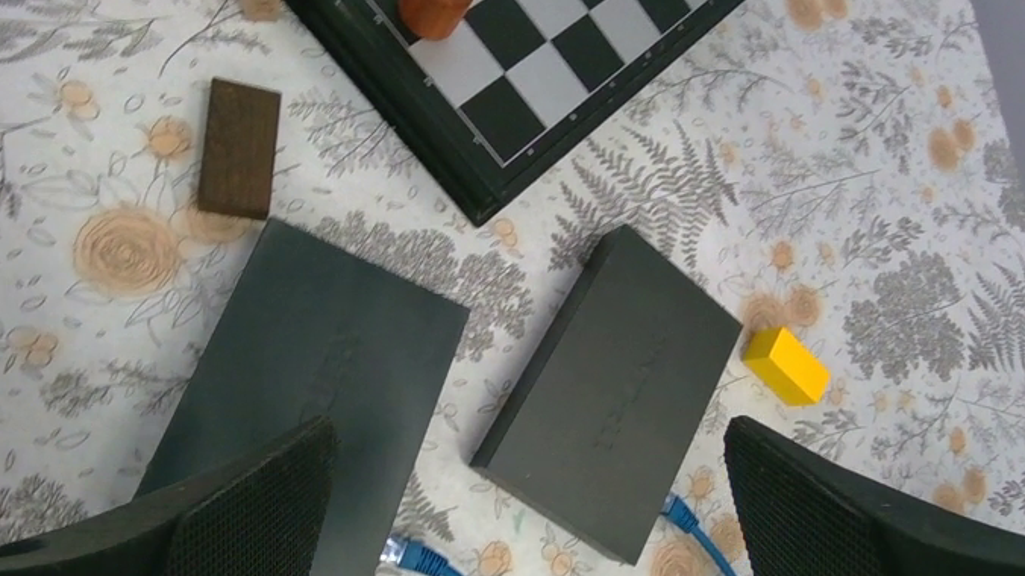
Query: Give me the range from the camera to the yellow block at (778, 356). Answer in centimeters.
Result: Somewhere near 41 cm.
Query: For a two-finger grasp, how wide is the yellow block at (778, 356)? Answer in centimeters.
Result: That'd be about 3 cm.
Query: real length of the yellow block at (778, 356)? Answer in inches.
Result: It measures roughly 2 in.
